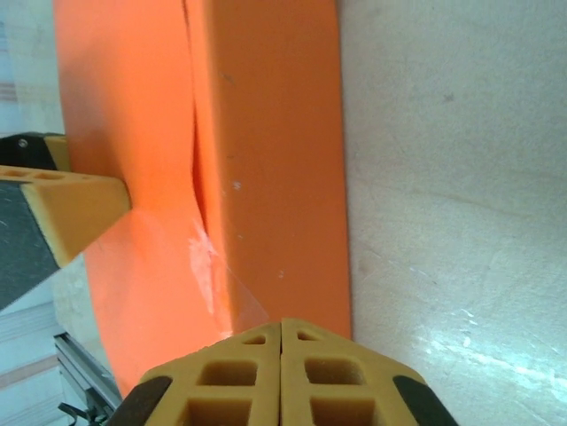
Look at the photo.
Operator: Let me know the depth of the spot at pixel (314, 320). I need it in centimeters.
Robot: Roughly 14.2 centimetres
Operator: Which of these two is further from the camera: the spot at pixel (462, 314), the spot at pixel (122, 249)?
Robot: The spot at pixel (122, 249)
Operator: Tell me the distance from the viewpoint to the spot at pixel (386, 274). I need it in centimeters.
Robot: Roughly 15.0 centimetres
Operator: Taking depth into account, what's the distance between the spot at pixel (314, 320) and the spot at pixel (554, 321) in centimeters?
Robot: Roughly 8.1 centimetres
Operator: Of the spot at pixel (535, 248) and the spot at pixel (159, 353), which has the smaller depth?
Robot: The spot at pixel (535, 248)
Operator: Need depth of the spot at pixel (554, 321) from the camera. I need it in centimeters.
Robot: Roughly 11.0 centimetres
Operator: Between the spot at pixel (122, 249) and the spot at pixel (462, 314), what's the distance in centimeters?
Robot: Roughly 15.1 centimetres
